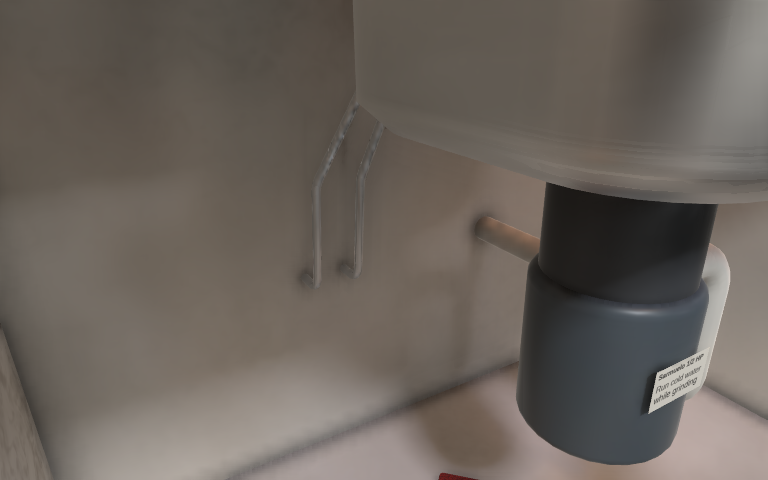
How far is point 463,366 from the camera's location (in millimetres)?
972

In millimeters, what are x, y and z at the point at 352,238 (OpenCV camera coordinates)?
(-46, -2, 761)

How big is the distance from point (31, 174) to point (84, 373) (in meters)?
0.247

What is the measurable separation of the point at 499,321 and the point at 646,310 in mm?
586

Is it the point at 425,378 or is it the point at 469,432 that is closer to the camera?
the point at 469,432

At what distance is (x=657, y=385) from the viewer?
41.7 cm

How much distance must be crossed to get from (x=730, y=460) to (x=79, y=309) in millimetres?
940

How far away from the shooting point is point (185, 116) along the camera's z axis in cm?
59.6

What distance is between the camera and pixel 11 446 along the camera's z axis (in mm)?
504

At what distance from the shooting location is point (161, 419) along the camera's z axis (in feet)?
2.307

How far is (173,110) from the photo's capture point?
1.930 ft

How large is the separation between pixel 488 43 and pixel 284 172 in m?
0.452

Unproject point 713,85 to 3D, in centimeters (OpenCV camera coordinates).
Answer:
(12.7, -6.0, 20.2)

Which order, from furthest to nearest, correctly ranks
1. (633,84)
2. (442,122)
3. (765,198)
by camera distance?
(442,122)
(765,198)
(633,84)

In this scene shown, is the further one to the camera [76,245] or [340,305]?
[340,305]

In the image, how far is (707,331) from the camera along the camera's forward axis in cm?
56.1

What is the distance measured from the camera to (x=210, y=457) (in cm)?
76.1

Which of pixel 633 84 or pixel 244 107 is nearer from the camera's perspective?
pixel 633 84

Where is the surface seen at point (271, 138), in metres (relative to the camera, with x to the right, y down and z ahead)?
(-0.140, -0.127, 0.654)

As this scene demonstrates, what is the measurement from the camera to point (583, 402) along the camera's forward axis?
1.459ft

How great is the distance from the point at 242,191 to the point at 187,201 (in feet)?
0.219

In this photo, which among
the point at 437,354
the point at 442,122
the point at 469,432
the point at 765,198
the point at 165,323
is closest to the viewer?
the point at 765,198

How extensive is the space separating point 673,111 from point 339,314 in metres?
0.633
